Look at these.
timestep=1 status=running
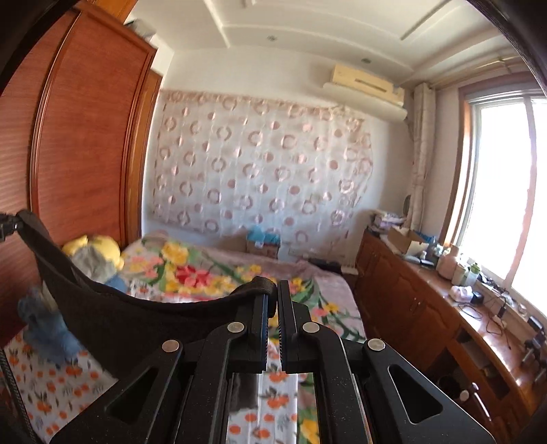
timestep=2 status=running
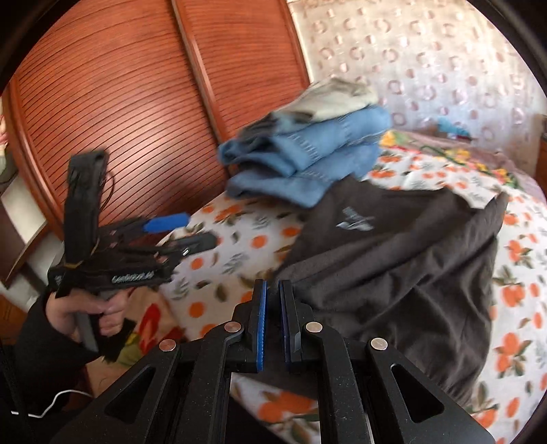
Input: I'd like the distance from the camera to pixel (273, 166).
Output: 0.28m
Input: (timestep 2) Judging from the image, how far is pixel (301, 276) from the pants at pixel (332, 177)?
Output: 0.17m
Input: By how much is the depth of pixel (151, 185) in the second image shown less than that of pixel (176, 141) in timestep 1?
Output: 1.20m
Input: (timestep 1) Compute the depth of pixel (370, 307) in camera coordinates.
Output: 1.58m
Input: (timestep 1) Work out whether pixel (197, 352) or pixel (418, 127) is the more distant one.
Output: pixel (418, 127)
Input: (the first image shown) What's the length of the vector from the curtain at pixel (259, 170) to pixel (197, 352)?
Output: 1.99m
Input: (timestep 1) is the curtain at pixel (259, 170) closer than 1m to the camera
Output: no
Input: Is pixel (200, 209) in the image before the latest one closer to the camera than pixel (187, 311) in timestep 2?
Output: no
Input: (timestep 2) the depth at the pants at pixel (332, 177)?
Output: 0.28m
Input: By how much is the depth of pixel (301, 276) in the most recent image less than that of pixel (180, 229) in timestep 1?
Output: 1.98m
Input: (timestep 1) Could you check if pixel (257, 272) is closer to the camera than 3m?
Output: yes
